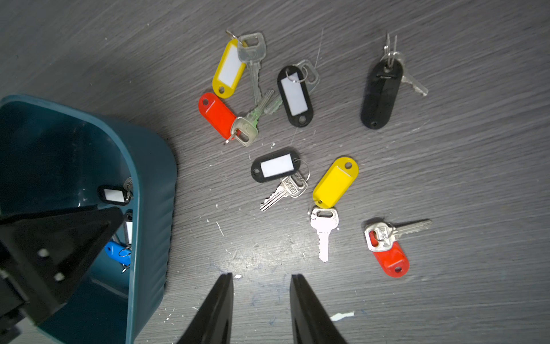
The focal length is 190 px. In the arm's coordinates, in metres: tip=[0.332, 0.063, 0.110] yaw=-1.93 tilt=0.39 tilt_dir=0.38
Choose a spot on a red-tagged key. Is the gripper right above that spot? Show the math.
Red-tagged key: pixel (218, 115)
Spot straight below the gripper: (296, 209)
Offset right in the picture ≈ -0.075 m
Offset up in the picture ≈ 0.084 m
Picture right, in the arm's axes = (cos(yaw), sin(yaw)) = (cos(-1.93), sin(-1.93)) = (-0.352, -0.936)
Picture up, in the arm's axes = (-sin(yaw), cos(yaw)) = (0.936, -0.352)
Move = offset right · picture right + offset up · picture up = -0.075 · (-0.352, -0.936) + 0.084 · (0.936, -0.352) = (0.105, 0.041) m
Goal = tip + move = (0.332, 0.063) + (0.105, 0.041) = (0.437, 0.104) m
Length of the move = √(0.105² + 0.041²) = 0.113 m
Lined up (within 0.02 m)? 0.113 ≥ 0.02, so no
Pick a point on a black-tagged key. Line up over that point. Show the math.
Black-tagged key: pixel (293, 90)
Spot straight below the gripper: (296, 209)
Offset right in the picture ≈ -0.004 m
Offset up in the picture ≈ 0.102 m
Picture right, in the arm's axes = (cos(yaw), sin(yaw)) = (cos(-1.93), sin(-1.93)) = (-0.352, -0.936)
Picture up, in the arm's axes = (-sin(yaw), cos(yaw)) = (0.936, -0.352)
Move = offset right · picture right + offset up · picture up = -0.004 · (-0.352, -0.936) + 0.102 · (0.936, -0.352) = (0.097, -0.032) m
Goal = tip + move = (0.332, 0.063) + (0.097, -0.032) = (0.429, 0.031) m
Length of the move = √(0.097² + (-0.032)²) = 0.102 m
Lined up already (within 0.02 m)? 0.102 ≥ 0.02, so no
